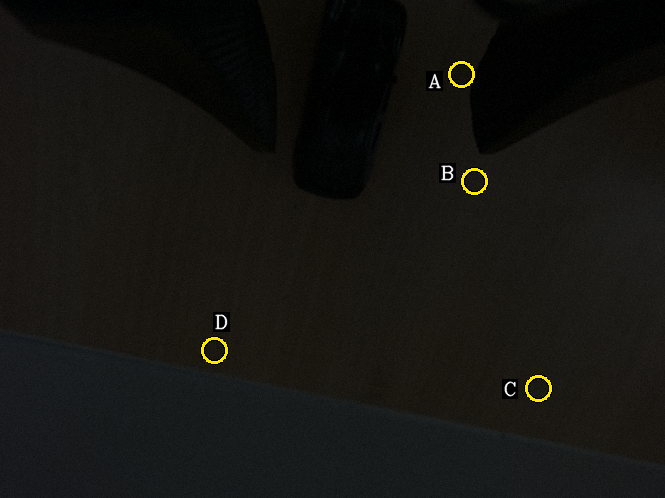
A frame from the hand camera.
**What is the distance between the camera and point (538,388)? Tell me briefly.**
195 millimetres, roughly.

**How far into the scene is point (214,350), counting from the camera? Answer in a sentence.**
I'd estimate 171 millimetres.

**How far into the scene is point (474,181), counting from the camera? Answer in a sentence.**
That's 160 millimetres.

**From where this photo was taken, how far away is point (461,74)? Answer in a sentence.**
The depth is 147 millimetres.

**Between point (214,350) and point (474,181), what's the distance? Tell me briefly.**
Around 128 millimetres, point to point.

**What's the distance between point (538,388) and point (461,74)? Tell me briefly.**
151 millimetres or so.

